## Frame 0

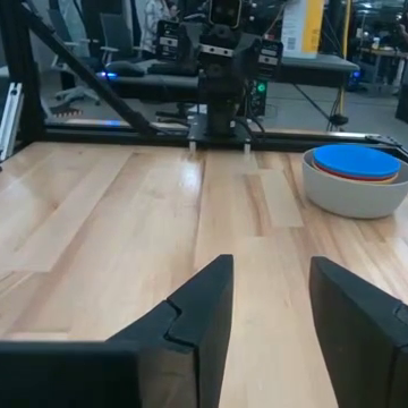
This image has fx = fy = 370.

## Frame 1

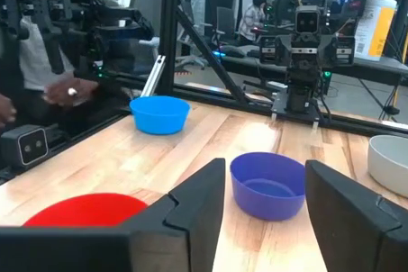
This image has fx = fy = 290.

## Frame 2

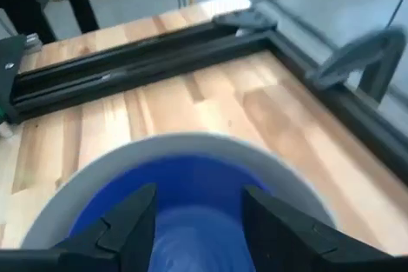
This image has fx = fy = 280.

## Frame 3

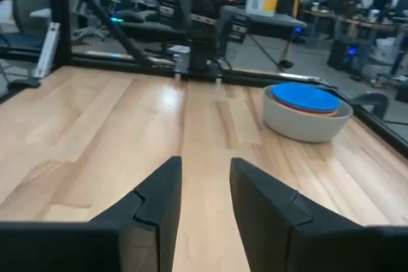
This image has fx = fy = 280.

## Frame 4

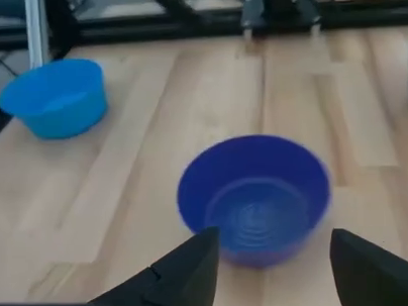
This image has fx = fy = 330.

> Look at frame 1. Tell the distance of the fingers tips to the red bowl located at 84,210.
27.0 cm
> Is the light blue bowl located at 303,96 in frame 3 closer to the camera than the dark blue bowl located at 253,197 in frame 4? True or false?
false
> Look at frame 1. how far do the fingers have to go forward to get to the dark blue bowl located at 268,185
29.5 cm
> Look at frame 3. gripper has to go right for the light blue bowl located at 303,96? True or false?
true
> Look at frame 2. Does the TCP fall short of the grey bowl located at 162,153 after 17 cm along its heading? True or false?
false
